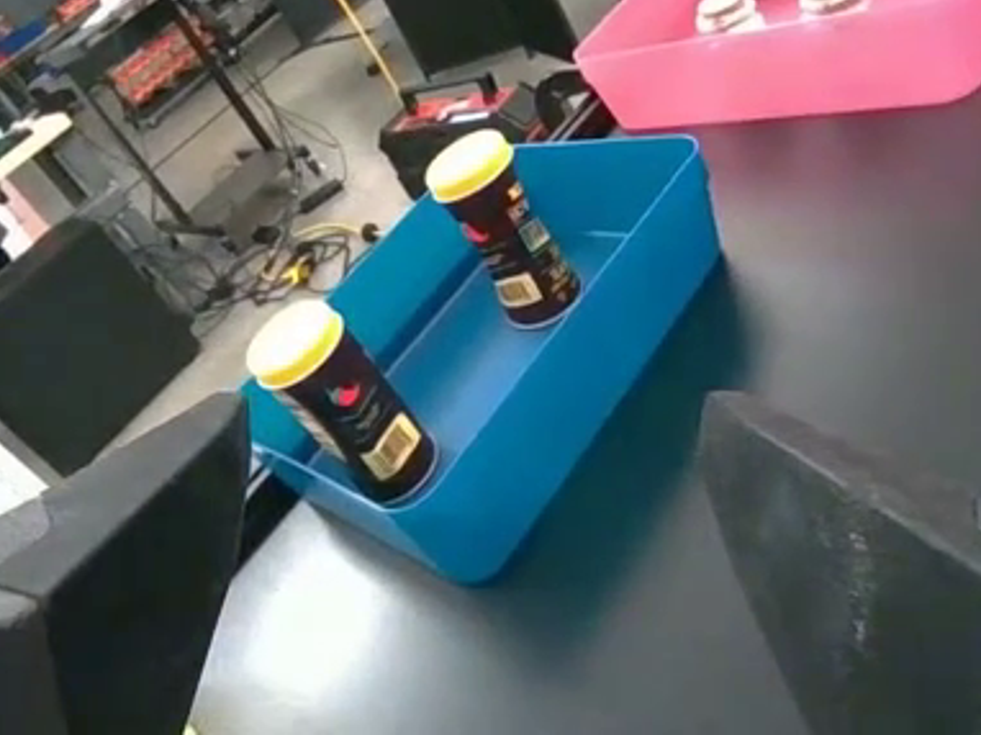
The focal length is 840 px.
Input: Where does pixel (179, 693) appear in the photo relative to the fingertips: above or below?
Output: below
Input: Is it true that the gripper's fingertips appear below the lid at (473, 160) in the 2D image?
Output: yes
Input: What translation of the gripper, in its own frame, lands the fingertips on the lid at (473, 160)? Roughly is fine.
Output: right: 0.03 metres, then down: 0.04 metres, then forward: 0.34 metres
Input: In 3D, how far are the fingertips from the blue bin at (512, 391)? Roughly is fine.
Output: ~0.25 metres
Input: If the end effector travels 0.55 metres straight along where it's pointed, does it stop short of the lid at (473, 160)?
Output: no
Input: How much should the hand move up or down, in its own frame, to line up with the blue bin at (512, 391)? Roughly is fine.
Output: down: 0.11 metres
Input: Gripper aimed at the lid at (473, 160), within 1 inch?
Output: no
